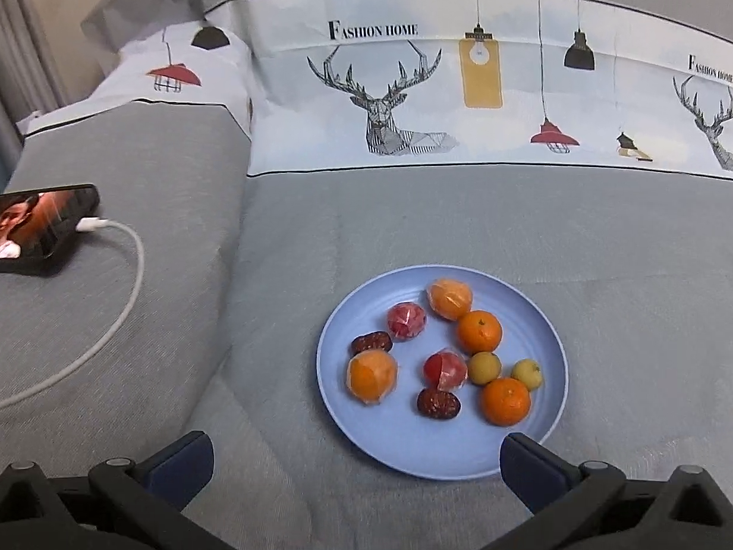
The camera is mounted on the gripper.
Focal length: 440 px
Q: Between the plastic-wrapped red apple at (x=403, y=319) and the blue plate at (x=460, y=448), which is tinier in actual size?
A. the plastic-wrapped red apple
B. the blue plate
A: A
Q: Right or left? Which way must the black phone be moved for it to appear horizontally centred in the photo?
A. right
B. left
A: A
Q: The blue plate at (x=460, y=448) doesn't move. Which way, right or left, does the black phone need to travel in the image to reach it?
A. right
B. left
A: A
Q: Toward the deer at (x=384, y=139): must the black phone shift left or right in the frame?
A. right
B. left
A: A
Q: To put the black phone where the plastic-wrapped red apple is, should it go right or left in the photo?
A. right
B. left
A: A
